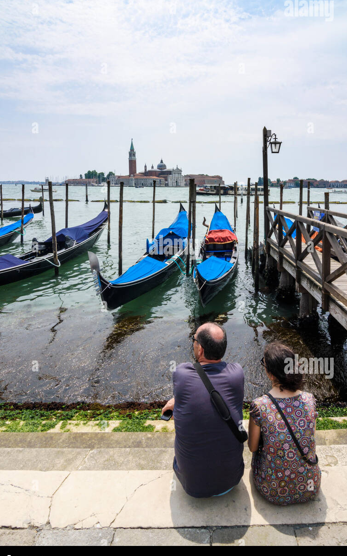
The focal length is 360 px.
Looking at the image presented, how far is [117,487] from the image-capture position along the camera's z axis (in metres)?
2.45

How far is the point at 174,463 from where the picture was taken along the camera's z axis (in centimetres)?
239

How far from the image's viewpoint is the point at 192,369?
2.23 meters

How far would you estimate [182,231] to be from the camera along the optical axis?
599 inches

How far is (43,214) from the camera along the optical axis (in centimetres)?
3675

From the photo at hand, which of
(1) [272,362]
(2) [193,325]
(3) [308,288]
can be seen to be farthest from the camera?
(2) [193,325]

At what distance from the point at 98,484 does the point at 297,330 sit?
607 centimetres

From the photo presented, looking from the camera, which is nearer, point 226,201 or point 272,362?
point 272,362

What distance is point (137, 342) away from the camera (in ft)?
24.1

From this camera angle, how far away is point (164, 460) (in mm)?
2783

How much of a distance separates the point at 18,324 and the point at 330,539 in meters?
7.84

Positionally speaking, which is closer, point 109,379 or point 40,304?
point 109,379

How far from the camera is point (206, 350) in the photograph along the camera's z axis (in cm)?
228

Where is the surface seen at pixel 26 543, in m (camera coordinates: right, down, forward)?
(-0.81, 1.47, 2.03)

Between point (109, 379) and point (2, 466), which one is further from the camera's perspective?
point (109, 379)

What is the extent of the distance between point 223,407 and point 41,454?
175 centimetres

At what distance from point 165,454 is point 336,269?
3.59m

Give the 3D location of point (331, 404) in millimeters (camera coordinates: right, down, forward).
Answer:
(2099, 1687, 4838)

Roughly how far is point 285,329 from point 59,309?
563 cm

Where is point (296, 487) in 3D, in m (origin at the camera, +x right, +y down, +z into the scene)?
(0.73, 1.24, 2.17)

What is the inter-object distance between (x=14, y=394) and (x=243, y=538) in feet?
14.3

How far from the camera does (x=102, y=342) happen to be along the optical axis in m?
7.36

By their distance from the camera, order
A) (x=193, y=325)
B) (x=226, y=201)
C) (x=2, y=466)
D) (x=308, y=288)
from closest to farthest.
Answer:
(x=2, y=466) < (x=308, y=288) < (x=193, y=325) < (x=226, y=201)
